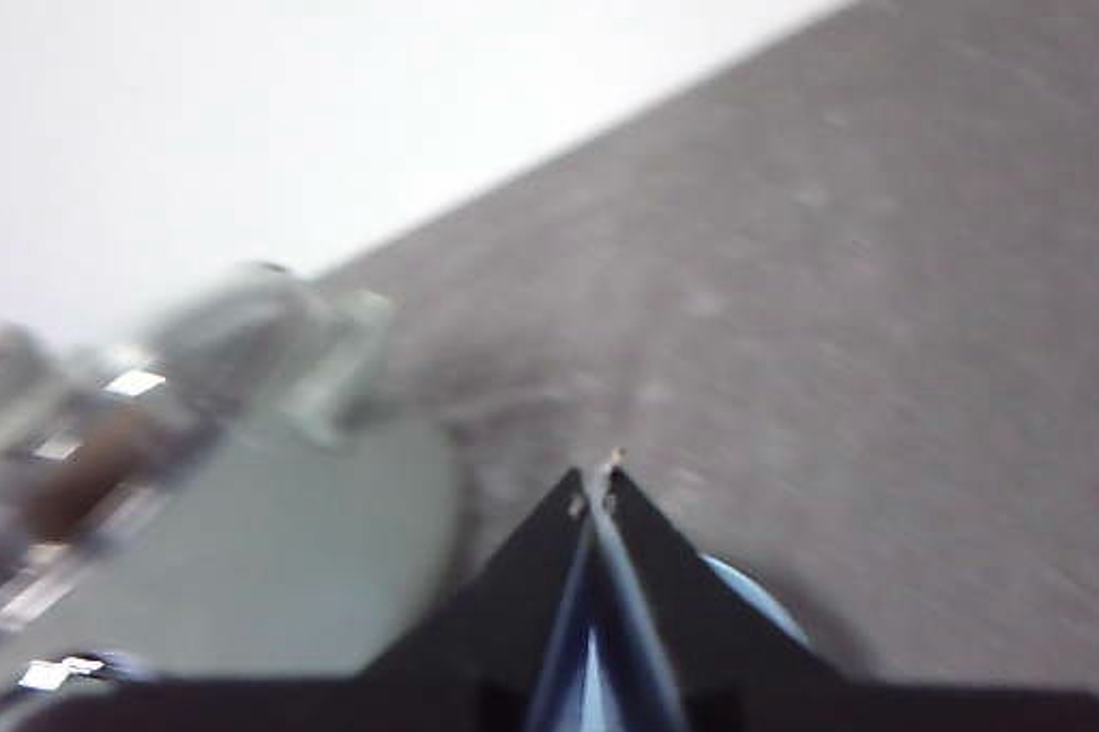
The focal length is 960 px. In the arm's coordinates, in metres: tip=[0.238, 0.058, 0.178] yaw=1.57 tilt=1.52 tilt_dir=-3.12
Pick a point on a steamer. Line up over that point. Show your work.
Steamer: at (213, 505)
Going straight down, the gripper lands: below the image
Error right in the image ≈ -0.175 m
Error up in the image ≈ 0.167 m
Image right, in the arm's axes = (cos(yaw), sin(yaw)) = (cos(1.57), sin(1.57)) = (0.001, 1.000)
Image up, in the arm's axes = (-sin(yaw), cos(yaw)) = (-1.000, 0.001)
Move = error right · image right + error up · image up = -0.175 · (0.001, 1.000) + 0.167 · (-1.000, 0.001) = (-0.167, -0.175) m
Goal = tip + move = (0.238, 0.058) + (-0.167, -0.175) = (0.071, -0.117) m
Distance to move = √((-0.167)² + (-0.175)²) = 0.242 m
Lined up before moving (within 0.02 m)? 0.242 ≥ 0.02, so no
